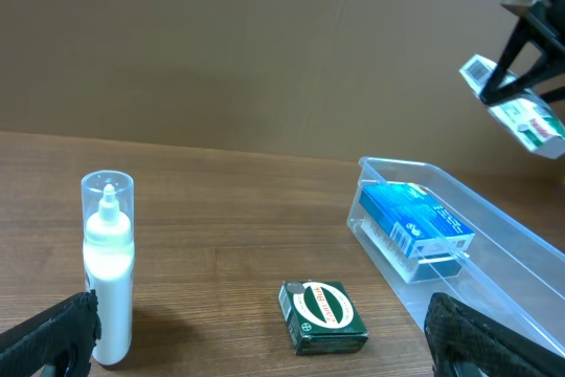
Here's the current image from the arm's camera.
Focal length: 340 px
where's the dark green box seen at (324, 325) from the tool tip, lateral vertical and depth
Reply in plain English. -> The three-part move needed to put the fingertips on the dark green box seen at (324, 325) is 51 mm to the right, 156 mm down and 136 mm forward.
Estimate the left/right move needed to align the gripper with the container seen at (518, 282). Reply in plain English. -> The left/right displacement of the container seen at (518, 282) relative to the tool tip is 277 mm to the right.
Distance the end effector must still advance to come level with the container seen at (518, 282)? Reply in plain English. -> The remaining forward travel before the fingers are even with the container seen at (518, 282) is 215 mm.
